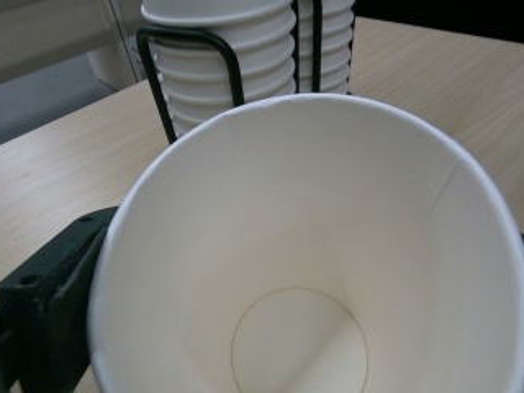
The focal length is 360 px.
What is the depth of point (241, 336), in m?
0.137
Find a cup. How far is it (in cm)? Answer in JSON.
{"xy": [313, 252], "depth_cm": 12.0}
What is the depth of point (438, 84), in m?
0.348
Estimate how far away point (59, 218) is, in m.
0.276
